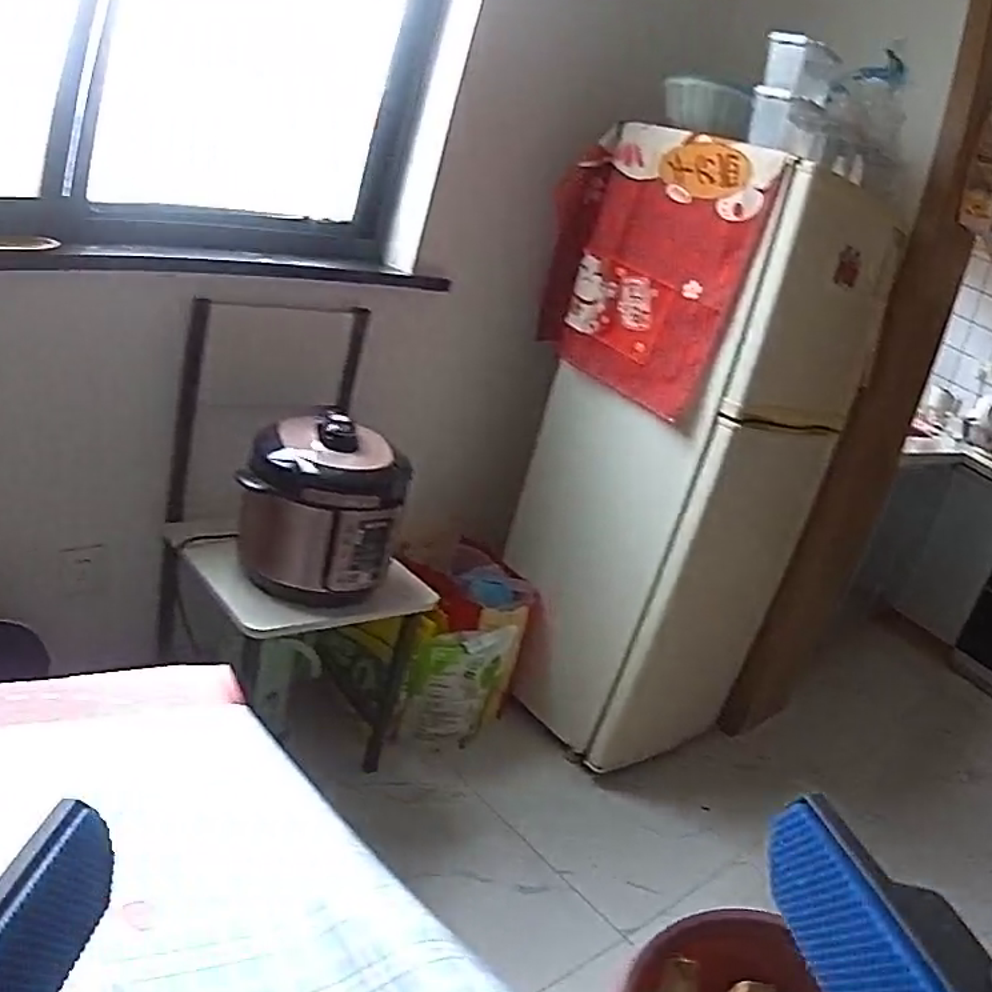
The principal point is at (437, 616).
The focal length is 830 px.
(1) Give the 3D coordinates of the pressure cooker relative to the camera origin, in centimetres, with the axis convention x right, y down, z forward.
Solution: (-18.9, -14.4, 125.0)
